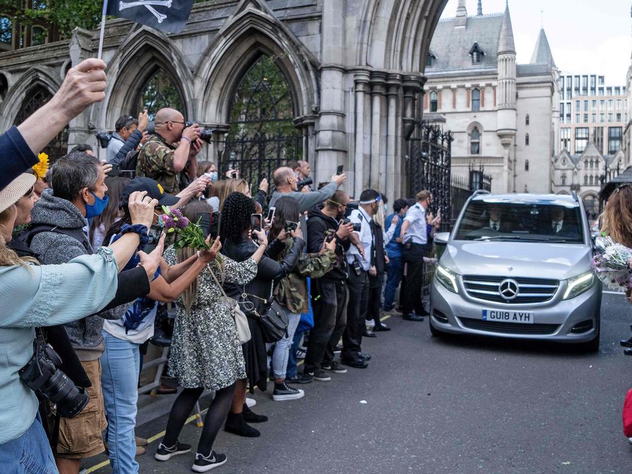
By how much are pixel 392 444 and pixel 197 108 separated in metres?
9.89

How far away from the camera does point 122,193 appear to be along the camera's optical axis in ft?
14.1

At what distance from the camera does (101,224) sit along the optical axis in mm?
4234

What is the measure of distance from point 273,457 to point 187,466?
588 millimetres

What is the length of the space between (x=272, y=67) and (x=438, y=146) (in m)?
3.88

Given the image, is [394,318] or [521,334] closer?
[521,334]

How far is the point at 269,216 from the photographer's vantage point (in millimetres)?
5926

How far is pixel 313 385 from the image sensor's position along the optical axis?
6609 mm

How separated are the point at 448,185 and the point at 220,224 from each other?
10.6 metres

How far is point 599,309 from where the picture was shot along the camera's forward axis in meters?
7.75

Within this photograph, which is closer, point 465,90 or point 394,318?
point 394,318

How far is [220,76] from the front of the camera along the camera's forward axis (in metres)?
13.5

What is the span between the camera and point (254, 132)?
45.7 feet

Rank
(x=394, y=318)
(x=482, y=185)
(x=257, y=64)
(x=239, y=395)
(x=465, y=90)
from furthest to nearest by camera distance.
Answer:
1. (x=465, y=90)
2. (x=482, y=185)
3. (x=257, y=64)
4. (x=394, y=318)
5. (x=239, y=395)

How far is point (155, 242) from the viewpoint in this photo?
13.2 ft

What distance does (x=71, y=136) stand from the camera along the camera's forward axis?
14454 mm

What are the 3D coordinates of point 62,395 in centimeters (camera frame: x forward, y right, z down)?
(237, -90, 56)

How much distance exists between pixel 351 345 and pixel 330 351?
381 millimetres

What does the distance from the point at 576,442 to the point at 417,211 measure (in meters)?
5.55

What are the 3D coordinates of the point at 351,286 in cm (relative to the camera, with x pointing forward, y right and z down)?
(736, 38, 53)

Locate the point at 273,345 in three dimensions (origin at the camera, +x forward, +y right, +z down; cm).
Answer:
(625, -39, 100)

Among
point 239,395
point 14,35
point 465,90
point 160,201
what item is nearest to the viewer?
point 160,201

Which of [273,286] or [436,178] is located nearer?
[273,286]
